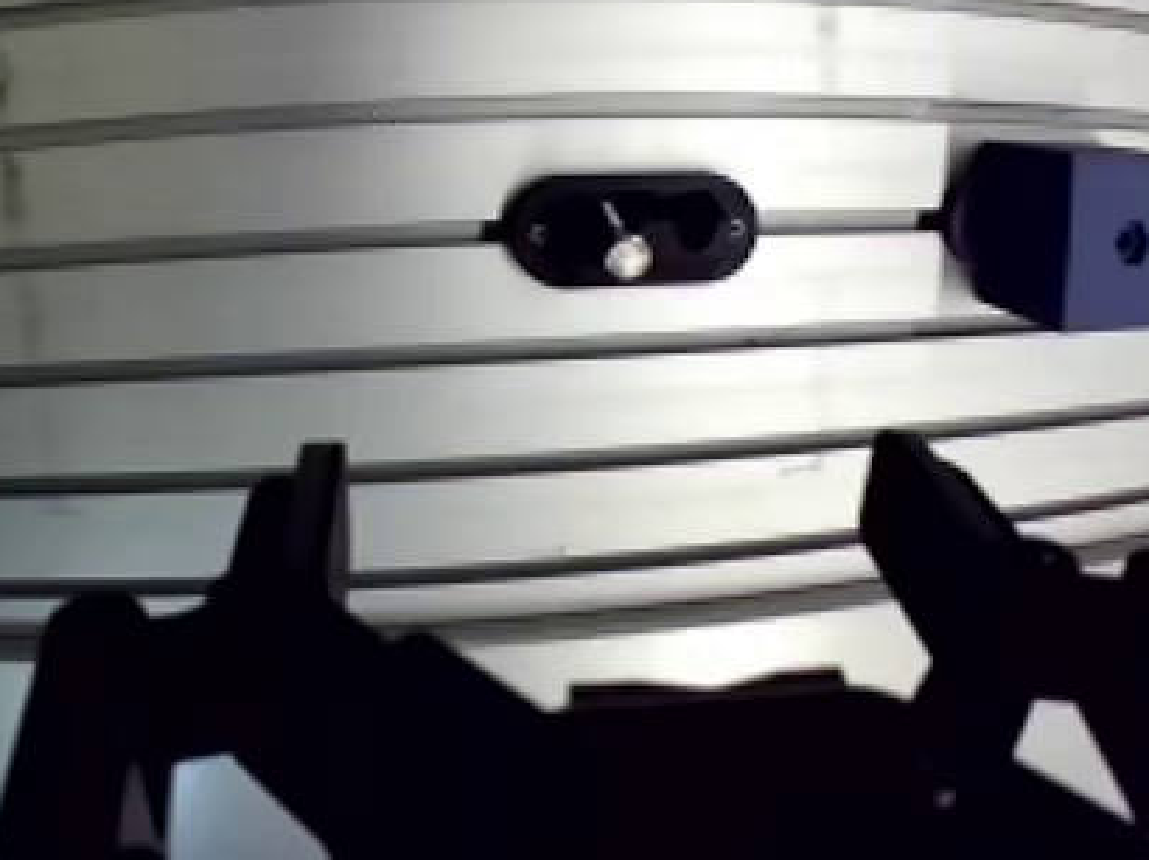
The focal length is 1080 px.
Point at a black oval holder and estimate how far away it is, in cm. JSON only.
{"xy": [699, 231], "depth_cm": 42.2}
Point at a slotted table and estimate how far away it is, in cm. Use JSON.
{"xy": [225, 144], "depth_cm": 41.8}
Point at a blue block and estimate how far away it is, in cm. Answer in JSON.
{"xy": [1057, 228], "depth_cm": 38.3}
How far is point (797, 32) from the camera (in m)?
0.42
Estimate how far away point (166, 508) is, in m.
0.45
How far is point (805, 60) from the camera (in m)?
0.42
